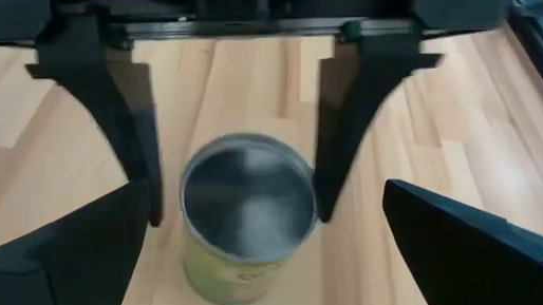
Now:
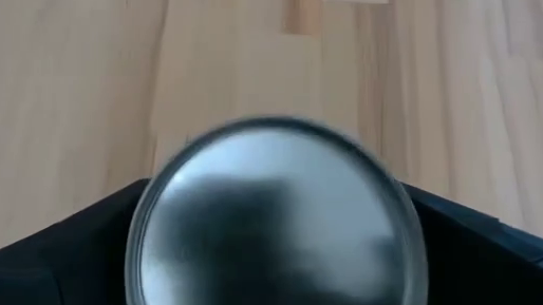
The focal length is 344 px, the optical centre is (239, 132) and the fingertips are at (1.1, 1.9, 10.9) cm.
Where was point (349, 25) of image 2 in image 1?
[315, 117]
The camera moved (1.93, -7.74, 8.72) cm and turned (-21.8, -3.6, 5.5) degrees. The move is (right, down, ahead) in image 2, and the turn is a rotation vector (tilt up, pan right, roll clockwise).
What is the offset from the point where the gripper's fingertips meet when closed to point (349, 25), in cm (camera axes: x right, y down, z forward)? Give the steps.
Match in image 1: (315, 117)
Lens distortion: small
Corrected for the turn = (315, 117) rotated by (21.8, 3.6, -5.5) degrees = (338, -34)
Parallax in y = -34 - 25 = -59 px
Pixels from centre = -34 - 132 = -166 px
Depth = (focal length * move down - pixels from centre * move ahead) / parallax = (344 * (-7.74) - (-166) * 8.72) / (-59) = (-2662.56 - (-1447.52)) / (-59) = -1215.04 / (-59) = 20.6 cm
Right of the camera = (x - centre x) * depth / focal length = (349 - 239) * 20.6 / 344 = 6.6 cm
Down from the camera = (y - centre y) * depth / focal length = (25 - 132) * 20.6 / 344 = -6.4 cm
Offset = (right, down, depth) - fingertips = (6.6, -6.4, 20.6) - (1.1, 1.9, 10.9) = (5.5, -8.3, 9.7) cm
Between the fingers? no
